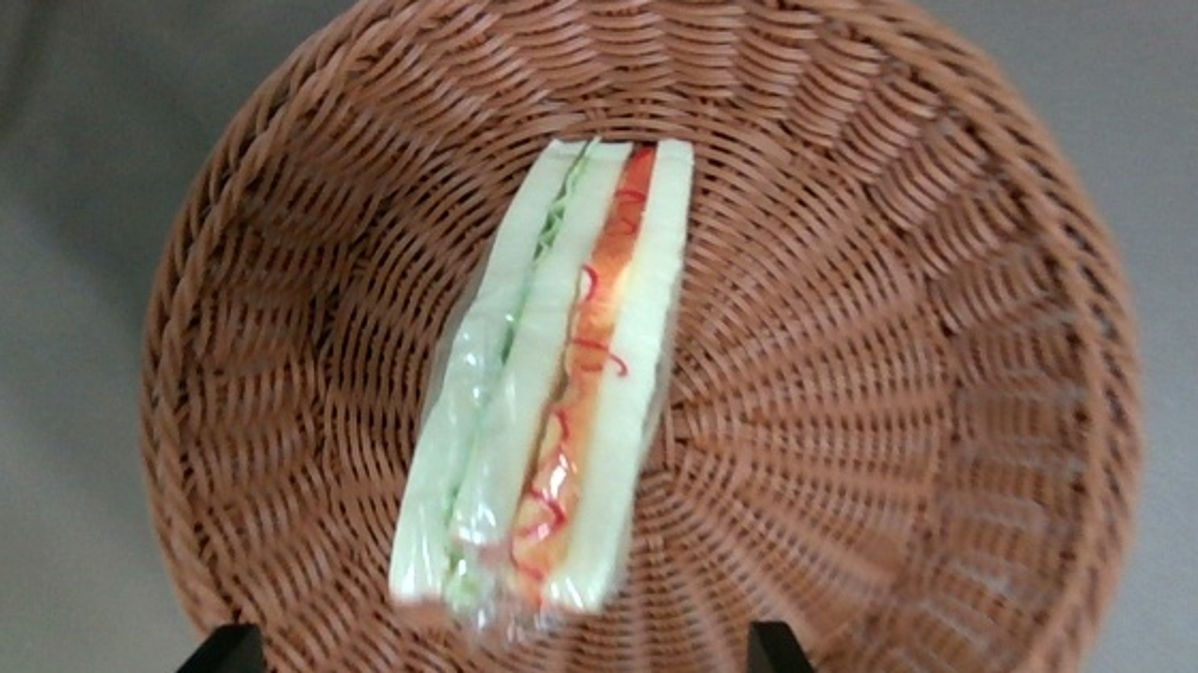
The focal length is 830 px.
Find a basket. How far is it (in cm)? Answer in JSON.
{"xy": [883, 377], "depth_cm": 27.0}
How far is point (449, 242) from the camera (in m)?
0.28
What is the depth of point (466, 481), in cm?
18.1
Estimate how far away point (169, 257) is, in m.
0.24
